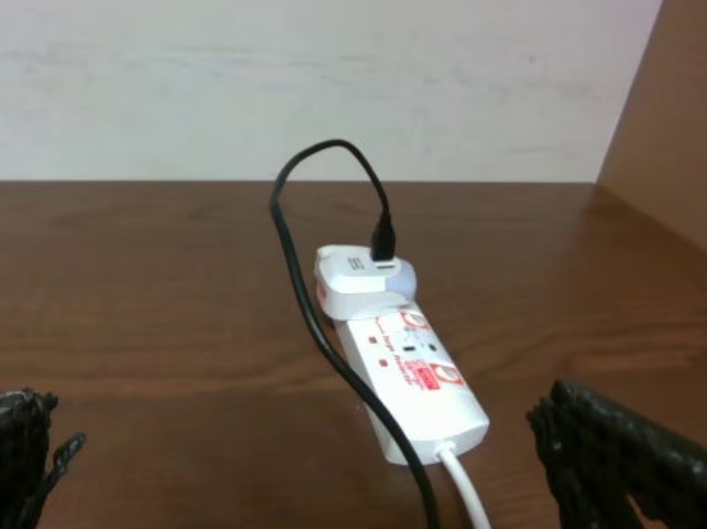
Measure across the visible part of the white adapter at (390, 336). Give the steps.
Real size ≈ 15.4 cm
Opposite edges: (345, 246), (447, 447)
Size in pixels = √((447 - 345)² + (447 - 246)²) = 225 px
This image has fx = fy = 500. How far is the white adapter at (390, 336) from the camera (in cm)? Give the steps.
Distance = focal length · real size / size in pixels = 500 · 15.4 / 225 = 34.2 cm
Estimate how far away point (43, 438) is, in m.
0.09
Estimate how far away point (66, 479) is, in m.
0.27
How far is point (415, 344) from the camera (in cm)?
33.9
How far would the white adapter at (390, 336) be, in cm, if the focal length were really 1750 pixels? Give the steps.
Distance = focal length · real size / size in pixels = 1750 · 15.4 / 225 = 119.8 cm
